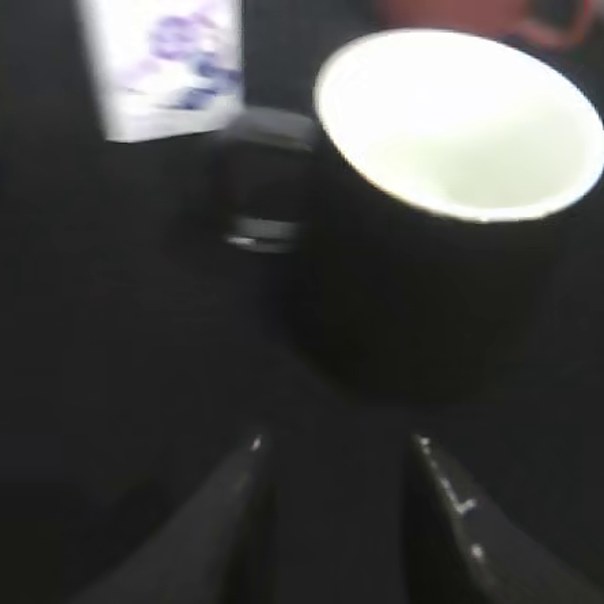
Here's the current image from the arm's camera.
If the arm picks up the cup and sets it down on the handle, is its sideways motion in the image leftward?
No.
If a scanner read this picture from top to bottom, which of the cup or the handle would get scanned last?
The cup.
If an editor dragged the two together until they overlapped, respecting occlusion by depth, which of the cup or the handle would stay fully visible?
The cup.
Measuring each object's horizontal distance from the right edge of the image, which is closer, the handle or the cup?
The handle.
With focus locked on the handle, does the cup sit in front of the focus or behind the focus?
In front of the focus.
